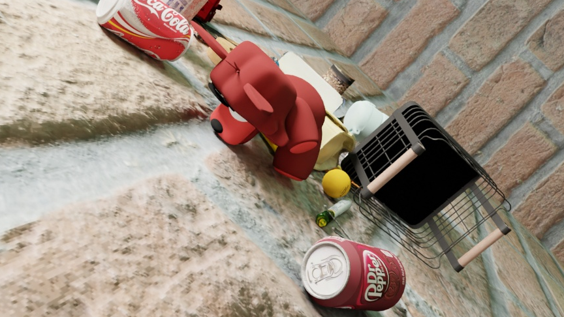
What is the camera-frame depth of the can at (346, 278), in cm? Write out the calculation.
Edges: (300, 273), (405, 273)
True size across the view ≈ 10.3 cm
Size in pixels = 405 - 300 = 105 px
Focal length ≈ 600 px
Depth = focal length · true size / size in pixels = 600 · 10.3 / 105 = 58.9 cm
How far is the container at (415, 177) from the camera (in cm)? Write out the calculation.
Edges: (369, 134), (481, 252)
True size across the view ≈ 25.3 cm
Size in pixels = √((481 - 369)² + (252 - 134)²) = 163 px
Depth = focal length · true size / size in pixels = 600 · 25.3 / 163 = 93.1 cm
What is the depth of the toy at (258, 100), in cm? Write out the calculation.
Edges: (192, 21), (305, 178)
True size across the view ≈ 23.2 cm
Size in pixels = √((305 - 192)² + (178 - 21)²) = 193 px
Depth = focal length · true size / size in pixels = 600 · 23.2 / 193 = 72.1 cm
